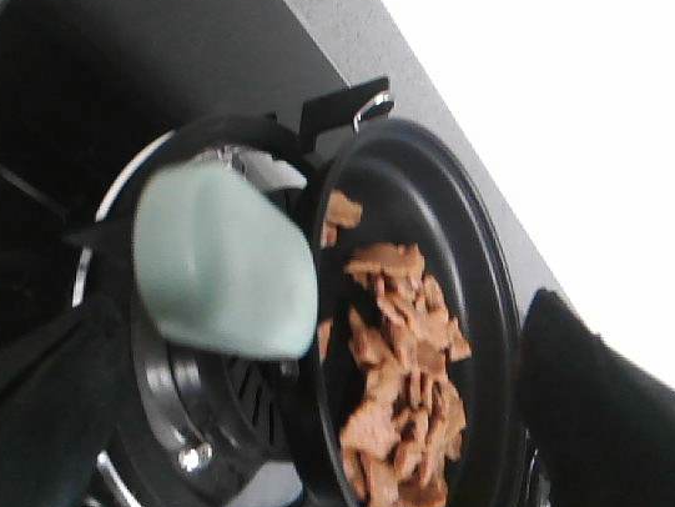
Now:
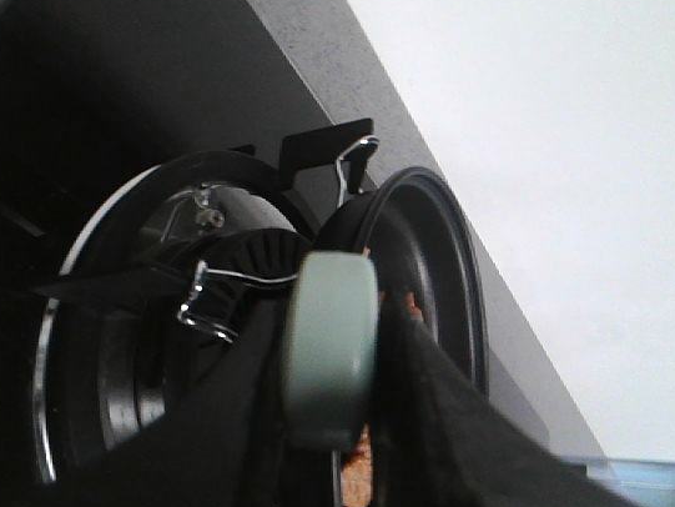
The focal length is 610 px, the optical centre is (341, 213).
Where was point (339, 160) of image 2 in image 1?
[357, 119]
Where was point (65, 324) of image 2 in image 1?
[97, 274]
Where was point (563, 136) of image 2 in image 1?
[591, 97]
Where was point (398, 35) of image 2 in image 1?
[417, 3]
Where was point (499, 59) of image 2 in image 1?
[521, 20]
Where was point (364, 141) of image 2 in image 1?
[380, 99]
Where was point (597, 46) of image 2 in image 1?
[620, 0]
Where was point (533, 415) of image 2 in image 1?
hidden
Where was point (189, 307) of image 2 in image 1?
moved
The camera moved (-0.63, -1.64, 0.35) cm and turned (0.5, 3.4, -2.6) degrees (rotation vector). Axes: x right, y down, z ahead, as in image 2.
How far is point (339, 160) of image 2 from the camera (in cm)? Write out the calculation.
Same point in image 1: (357, 119)
Lens distortion: small
Corrected for the turn = (357, 119) rotated by (-0.5, -3.4, 2.6) degrees = (325, 124)
Disparity in y = 124 - 160 = -36 px
Pixels from centre = 124 - 213 = -89 px
Depth = (focal length * move down - pixels from centre * move ahead) / disparity = (610 * (-1.64) - (-89) * 0.35) / (-36) = (-1000.4 - (-31.15)) / (-36) = -969.25 / (-36) = 26.9 cm
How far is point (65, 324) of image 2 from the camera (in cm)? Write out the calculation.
Same point in image 1: (97, 274)
Lens distortion: small
Corrected for the turn = (97, 274) rotated by (-0.5, -3.4, 2.6) degrees = (51, 269)
Disparity in y = 269 - 324 = -55 px
Pixels from centre = 269 - 213 = 56 px
Depth = (focal length * move down - pixels from centre * move ahead) / disparity = (610 * (-1.64) - 56 * 0.35) / (-55) = (-1000.4 - 19.6) / (-55) = -1020 / (-55) = 18.5 cm
